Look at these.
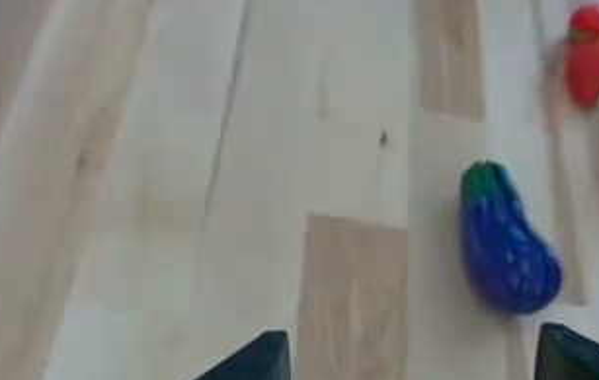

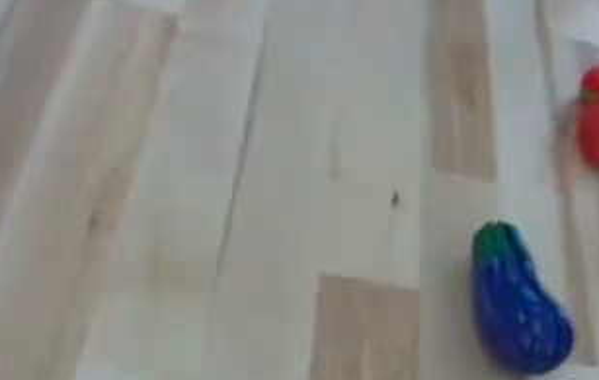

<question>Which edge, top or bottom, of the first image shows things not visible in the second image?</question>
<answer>bottom</answer>
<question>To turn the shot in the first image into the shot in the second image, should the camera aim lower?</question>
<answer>no</answer>
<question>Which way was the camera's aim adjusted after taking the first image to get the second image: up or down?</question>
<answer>up</answer>
